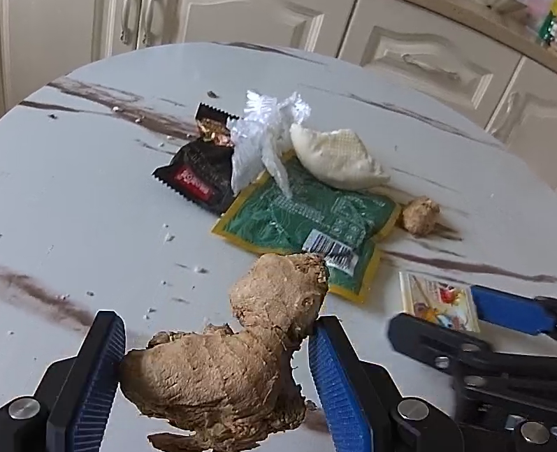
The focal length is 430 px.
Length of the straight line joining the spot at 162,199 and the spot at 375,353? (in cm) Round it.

around 17cm

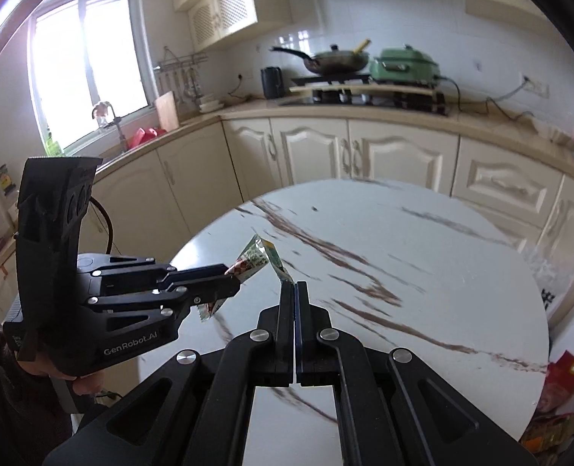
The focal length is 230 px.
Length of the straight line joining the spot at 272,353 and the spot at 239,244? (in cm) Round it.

around 31cm

